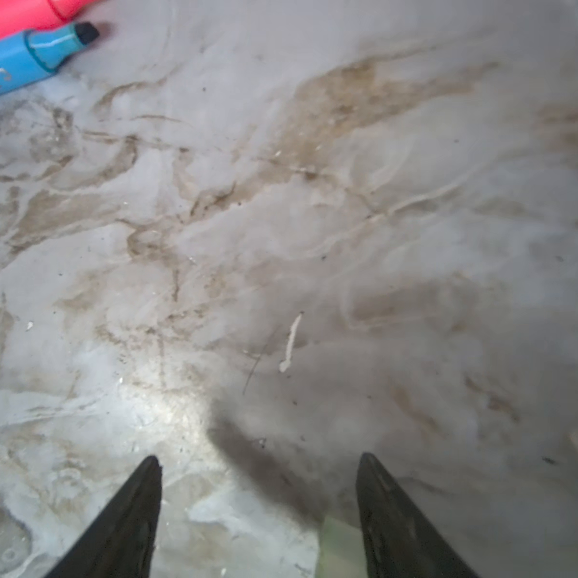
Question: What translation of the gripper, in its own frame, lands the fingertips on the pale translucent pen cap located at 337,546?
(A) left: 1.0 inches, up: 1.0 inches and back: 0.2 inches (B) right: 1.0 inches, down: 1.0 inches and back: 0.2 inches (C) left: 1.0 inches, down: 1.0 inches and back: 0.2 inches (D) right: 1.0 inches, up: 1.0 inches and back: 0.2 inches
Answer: B

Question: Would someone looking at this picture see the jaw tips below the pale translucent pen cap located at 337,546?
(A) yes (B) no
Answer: B

